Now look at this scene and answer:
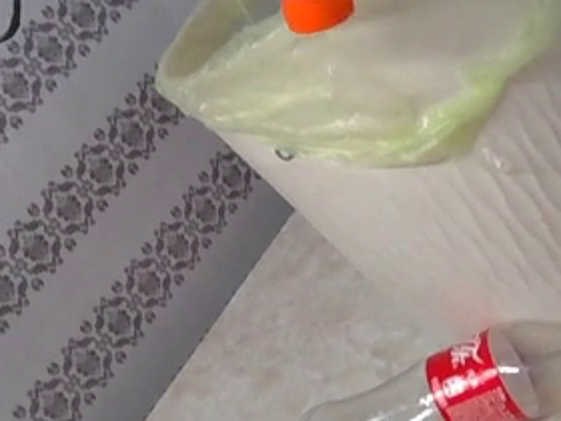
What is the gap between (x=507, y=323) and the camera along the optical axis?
0.528 metres

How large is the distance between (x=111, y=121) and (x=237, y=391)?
13.96 inches

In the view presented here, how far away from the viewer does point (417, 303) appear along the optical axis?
55.4 cm

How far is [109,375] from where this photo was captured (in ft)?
2.928

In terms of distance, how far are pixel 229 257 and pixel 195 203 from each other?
83 millimetres

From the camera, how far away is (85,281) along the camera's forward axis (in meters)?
0.884

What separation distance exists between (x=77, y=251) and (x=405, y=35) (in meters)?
0.574

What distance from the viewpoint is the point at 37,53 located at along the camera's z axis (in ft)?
2.849

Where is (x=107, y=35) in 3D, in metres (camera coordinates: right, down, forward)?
(-0.202, -0.203, 0.919)

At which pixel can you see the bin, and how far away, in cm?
[517,197], 46.8 cm

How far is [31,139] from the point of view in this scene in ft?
2.813

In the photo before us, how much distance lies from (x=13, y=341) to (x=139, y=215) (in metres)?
0.208

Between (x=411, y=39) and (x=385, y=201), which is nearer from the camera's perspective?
(x=411, y=39)

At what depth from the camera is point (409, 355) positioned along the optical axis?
638mm

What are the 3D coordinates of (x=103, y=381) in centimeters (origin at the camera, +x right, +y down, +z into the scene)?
(-20.5, 19.8, 88.7)

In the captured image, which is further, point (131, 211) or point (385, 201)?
point (131, 211)

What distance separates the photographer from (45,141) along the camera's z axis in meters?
0.867

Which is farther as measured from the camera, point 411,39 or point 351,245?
point 351,245
